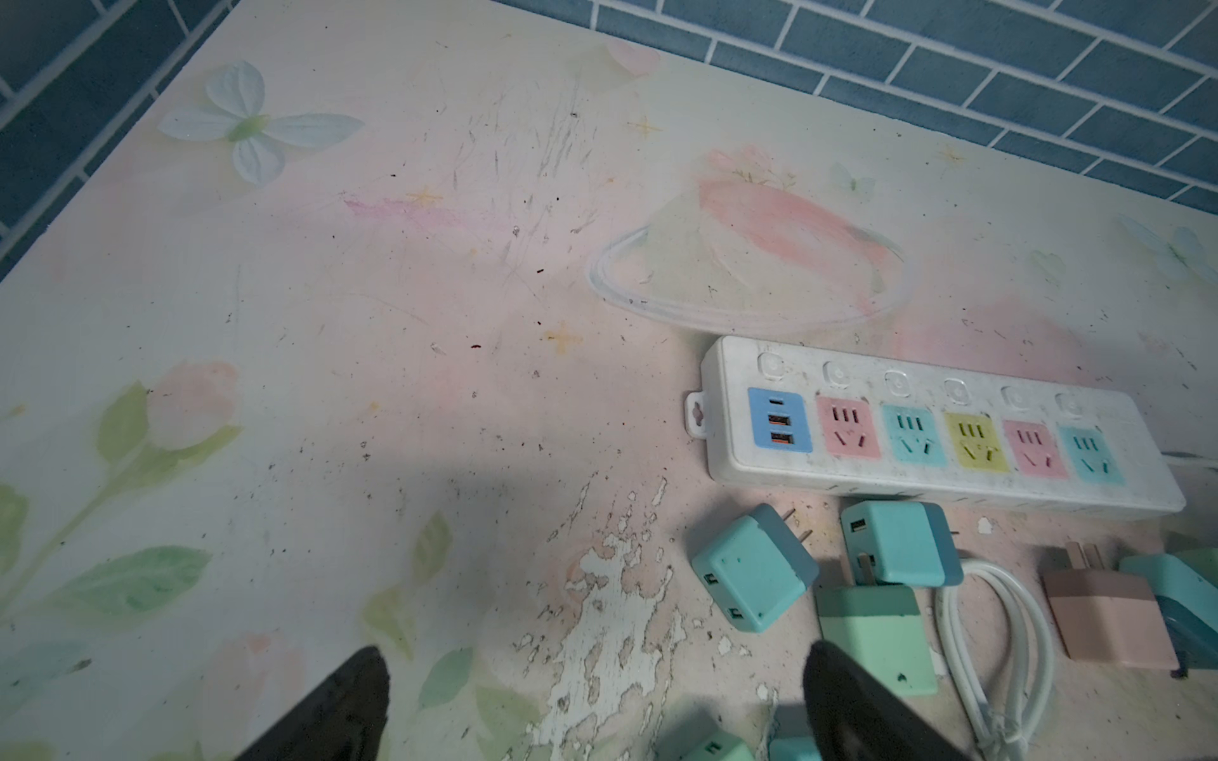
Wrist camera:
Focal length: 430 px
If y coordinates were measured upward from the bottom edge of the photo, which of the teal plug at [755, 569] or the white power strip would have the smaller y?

the teal plug

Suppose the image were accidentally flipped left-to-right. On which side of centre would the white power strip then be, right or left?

left

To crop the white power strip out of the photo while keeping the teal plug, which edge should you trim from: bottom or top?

top

